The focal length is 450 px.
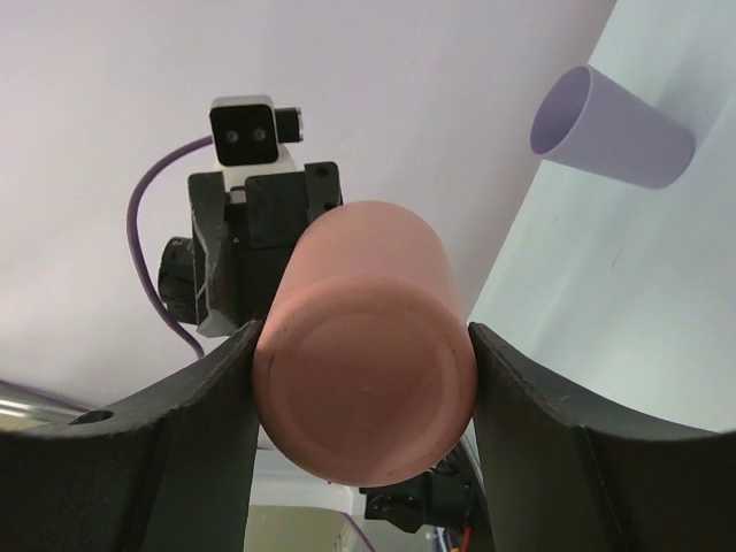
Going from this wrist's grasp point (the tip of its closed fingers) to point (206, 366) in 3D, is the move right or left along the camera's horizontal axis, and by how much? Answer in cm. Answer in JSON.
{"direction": "left", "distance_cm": 3.7}

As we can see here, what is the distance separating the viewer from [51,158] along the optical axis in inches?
25.81

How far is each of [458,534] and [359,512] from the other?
13.7 centimetres

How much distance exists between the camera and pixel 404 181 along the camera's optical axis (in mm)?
729

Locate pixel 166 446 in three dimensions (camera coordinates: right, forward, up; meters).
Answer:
(-0.033, 0.072, -0.027)

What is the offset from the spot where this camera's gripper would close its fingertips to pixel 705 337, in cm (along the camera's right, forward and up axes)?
(25.7, 19.3, -2.9)

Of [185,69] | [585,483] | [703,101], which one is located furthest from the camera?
[185,69]

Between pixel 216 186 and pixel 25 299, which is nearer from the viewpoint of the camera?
pixel 216 186

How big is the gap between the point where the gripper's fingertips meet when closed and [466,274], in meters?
0.67

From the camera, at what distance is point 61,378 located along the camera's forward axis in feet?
2.60

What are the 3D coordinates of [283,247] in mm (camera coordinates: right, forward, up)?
(-56, 281, 19)

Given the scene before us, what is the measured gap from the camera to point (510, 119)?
70.9 cm

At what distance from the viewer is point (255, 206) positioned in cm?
28.5

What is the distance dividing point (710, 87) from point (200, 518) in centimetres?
52.2

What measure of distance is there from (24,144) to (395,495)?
2.309 feet

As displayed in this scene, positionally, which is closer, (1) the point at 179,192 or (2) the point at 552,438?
(2) the point at 552,438

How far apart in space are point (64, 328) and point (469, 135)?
74.8 centimetres

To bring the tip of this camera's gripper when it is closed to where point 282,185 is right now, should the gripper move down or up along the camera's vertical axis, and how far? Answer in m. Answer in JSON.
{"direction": "up", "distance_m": 0.077}

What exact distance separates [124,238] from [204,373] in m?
0.72

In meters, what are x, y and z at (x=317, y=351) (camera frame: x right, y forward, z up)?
(-0.014, 0.113, -0.018)

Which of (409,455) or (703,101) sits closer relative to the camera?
(409,455)

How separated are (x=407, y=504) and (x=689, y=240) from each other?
0.40m

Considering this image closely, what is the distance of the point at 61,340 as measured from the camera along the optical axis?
2.508ft

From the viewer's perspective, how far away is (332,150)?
2.297ft

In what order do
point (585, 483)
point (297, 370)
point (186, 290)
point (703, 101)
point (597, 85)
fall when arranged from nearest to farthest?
1. point (585, 483)
2. point (297, 370)
3. point (186, 290)
4. point (597, 85)
5. point (703, 101)

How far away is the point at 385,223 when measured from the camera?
15.7 cm

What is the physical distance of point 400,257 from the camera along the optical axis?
13.0cm
